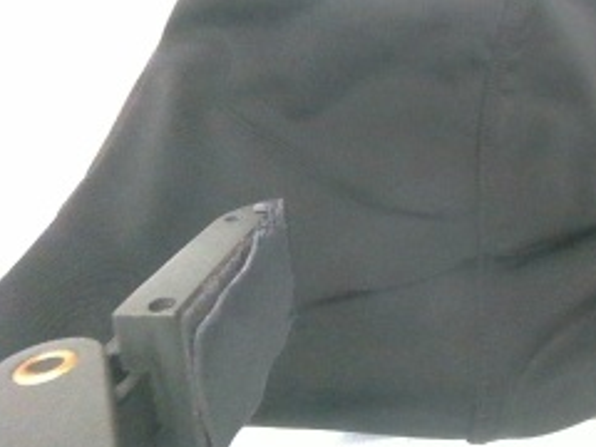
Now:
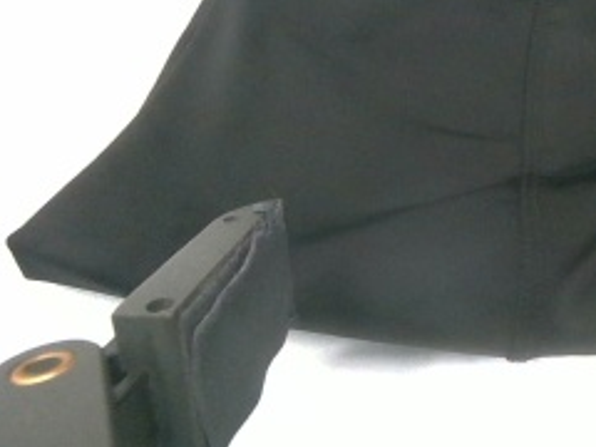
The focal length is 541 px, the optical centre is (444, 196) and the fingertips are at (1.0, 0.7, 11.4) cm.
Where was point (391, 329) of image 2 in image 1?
[349, 415]
